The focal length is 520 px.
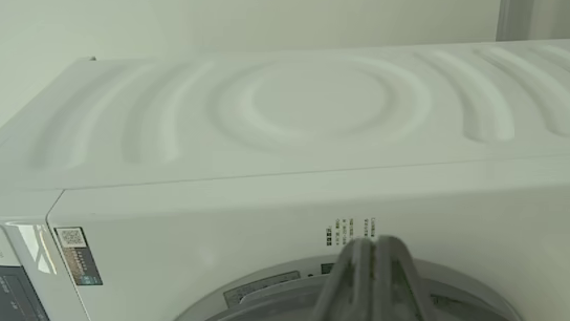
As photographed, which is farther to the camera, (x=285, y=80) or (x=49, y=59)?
(x=49, y=59)

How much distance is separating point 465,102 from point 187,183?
333mm

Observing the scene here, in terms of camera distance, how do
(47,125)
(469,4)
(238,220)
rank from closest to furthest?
(238,220) < (47,125) < (469,4)

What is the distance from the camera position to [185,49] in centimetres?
106.3

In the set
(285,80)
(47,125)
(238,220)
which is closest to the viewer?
(238,220)

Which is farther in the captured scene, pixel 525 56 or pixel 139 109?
pixel 525 56

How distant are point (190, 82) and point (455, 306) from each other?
426 mm

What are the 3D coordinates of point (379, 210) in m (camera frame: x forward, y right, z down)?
(0.456, 0.084, 0.044)

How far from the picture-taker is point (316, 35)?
103.5 centimetres

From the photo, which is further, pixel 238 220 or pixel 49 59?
pixel 49 59

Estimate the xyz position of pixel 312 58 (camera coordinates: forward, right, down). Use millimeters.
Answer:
(757, 41, -146)

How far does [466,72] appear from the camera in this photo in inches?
26.77

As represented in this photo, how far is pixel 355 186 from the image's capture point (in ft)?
1.508

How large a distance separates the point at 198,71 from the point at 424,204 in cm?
38.7

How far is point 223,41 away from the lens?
1047mm

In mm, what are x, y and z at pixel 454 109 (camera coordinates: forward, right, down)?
(579, 194, -59)

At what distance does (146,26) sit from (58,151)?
55.9cm

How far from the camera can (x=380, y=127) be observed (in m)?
0.551

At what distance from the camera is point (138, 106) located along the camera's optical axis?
628mm

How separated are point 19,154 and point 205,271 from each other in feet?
0.699

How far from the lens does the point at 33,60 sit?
1.090m

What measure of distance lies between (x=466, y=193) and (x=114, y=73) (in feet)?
1.590

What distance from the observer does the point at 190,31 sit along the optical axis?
1048 millimetres
